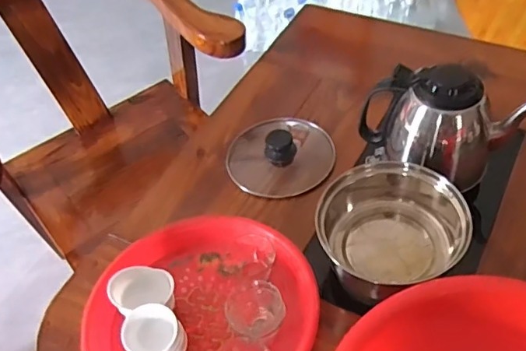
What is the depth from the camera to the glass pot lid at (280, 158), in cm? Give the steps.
Edges: (225, 158), (336, 158)
Actual size across the view ≈ 15.7 cm
Apparent size = 336 - 225 = 111 px
Focal length ≈ 510 px
Depth = focal length * actual size / apparent size = 510 * 15.7 / 111 = 72.1 cm
